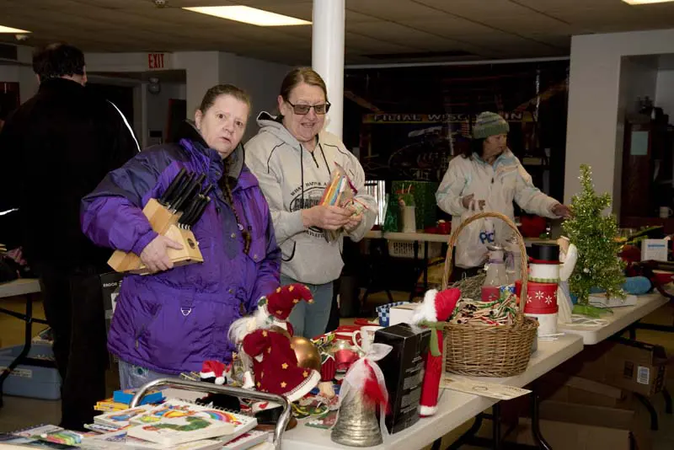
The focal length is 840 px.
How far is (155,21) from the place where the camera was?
27.8ft

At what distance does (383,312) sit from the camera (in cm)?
250

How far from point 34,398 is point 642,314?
141 inches

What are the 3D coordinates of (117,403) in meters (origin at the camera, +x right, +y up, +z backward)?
(-0.49, -0.40, -1.88)

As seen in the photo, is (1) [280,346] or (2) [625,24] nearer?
(1) [280,346]

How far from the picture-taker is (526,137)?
10.5 meters

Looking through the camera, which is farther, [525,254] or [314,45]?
[314,45]

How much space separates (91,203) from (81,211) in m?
0.05

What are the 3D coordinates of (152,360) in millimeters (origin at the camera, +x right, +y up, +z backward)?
(-519, -380, -2357)

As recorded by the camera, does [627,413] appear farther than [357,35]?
No

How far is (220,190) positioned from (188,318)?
15.4 inches

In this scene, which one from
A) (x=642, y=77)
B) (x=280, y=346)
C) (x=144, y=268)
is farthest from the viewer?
(x=642, y=77)

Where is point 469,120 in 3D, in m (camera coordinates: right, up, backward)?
(1.74, 1.36, -11.01)

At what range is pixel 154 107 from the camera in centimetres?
1341

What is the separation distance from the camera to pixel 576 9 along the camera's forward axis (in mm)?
7305

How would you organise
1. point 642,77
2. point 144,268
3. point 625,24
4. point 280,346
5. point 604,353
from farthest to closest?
1. point 642,77
2. point 625,24
3. point 604,353
4. point 144,268
5. point 280,346

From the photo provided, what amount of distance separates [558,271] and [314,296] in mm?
911

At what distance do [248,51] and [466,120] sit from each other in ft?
9.83

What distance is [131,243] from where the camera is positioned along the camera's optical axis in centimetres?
225

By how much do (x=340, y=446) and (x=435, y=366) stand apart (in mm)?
339

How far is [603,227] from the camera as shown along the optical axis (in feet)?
11.9

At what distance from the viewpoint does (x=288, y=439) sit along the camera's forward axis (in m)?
1.77

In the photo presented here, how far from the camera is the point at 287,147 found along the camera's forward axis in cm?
321
